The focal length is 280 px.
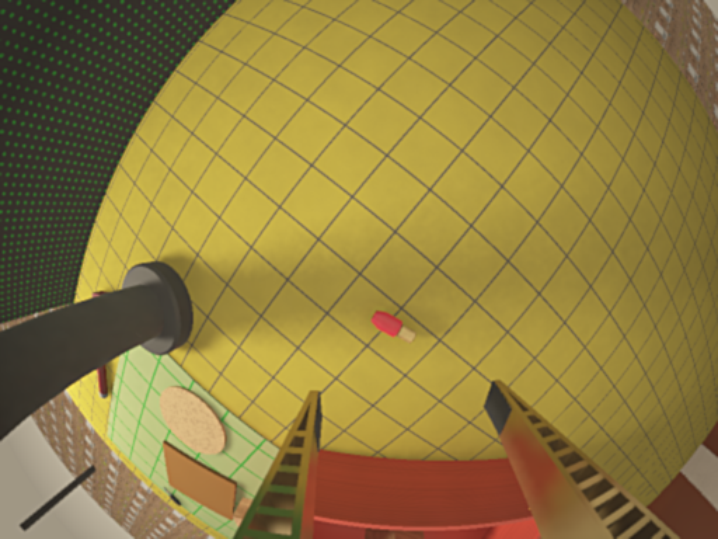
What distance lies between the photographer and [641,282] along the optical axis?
178 millimetres

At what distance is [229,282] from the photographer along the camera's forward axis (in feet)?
0.72

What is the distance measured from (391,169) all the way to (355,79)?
0.08 m

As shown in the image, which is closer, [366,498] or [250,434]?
[366,498]

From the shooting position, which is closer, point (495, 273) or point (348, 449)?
point (495, 273)

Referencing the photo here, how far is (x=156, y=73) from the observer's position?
324 millimetres

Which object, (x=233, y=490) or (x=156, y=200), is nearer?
(x=156, y=200)

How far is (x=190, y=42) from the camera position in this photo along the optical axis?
1.083ft

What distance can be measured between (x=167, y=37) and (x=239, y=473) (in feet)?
2.12

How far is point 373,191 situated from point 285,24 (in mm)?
185

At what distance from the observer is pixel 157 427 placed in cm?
25.8

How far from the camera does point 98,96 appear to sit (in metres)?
0.25

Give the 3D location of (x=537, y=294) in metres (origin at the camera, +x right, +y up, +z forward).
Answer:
(0.141, -0.019, 0.193)

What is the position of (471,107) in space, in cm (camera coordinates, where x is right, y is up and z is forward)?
(8.6, 12.3, 18.1)

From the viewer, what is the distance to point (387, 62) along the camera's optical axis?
0.601ft

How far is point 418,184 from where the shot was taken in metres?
0.19

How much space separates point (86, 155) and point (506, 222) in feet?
2.02
